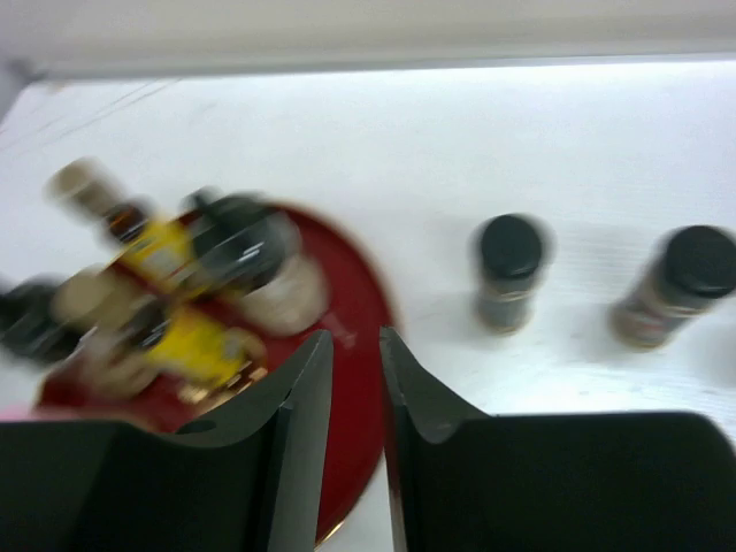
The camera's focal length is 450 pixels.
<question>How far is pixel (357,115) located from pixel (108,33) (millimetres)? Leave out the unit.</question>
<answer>342</answer>
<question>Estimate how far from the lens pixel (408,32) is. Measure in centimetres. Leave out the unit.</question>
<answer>46</answer>
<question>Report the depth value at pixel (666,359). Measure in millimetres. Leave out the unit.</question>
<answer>304</answer>
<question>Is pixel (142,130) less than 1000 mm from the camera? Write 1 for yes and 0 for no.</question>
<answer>1</answer>
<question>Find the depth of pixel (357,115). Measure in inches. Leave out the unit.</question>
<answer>18</answer>
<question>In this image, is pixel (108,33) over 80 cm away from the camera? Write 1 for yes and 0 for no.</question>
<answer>0</answer>
